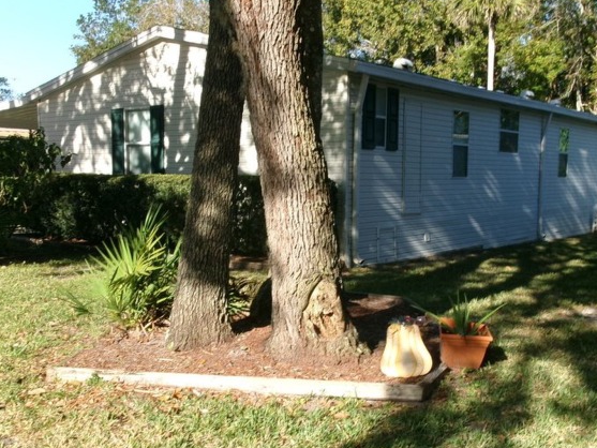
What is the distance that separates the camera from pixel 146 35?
43.4 feet

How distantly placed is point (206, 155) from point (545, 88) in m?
27.3

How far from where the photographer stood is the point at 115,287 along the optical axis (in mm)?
6022

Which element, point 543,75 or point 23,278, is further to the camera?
point 543,75

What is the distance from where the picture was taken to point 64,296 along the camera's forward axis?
8.08 metres

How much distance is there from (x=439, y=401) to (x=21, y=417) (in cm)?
265

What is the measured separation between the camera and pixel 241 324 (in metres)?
6.10

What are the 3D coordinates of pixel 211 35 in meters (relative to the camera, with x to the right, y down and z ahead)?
(-0.69, -1.50, 5.78)

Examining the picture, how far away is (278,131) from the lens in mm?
4938

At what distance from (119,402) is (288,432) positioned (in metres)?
1.23

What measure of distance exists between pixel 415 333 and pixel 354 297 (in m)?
2.44

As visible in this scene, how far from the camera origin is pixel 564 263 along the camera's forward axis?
1227cm

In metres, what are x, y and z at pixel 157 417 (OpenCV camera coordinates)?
(-0.86, 1.18, 4.31)

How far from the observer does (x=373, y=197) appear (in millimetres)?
11554

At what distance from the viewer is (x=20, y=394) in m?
4.78

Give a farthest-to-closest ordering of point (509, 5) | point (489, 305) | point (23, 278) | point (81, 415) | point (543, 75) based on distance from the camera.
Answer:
1. point (543, 75)
2. point (509, 5)
3. point (23, 278)
4. point (489, 305)
5. point (81, 415)

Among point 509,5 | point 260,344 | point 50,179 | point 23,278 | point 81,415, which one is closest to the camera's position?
point 81,415

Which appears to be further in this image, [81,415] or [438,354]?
[438,354]

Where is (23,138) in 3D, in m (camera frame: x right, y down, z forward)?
(-5.09, -1.57, 13.27)

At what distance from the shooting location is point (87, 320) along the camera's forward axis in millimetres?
6838

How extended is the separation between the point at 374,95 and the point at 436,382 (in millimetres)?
7245

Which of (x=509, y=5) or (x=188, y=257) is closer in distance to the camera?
(x=188, y=257)

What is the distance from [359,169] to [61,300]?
525cm
